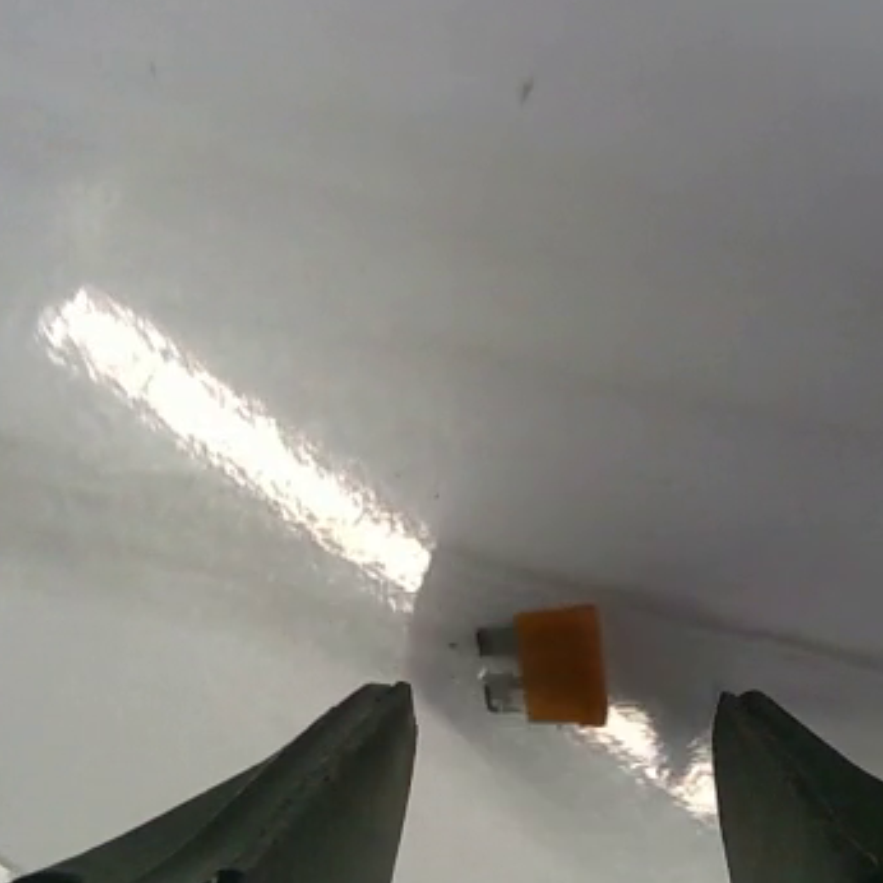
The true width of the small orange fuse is 1.9 cm.
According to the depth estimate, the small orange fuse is 15.4 cm from the camera.
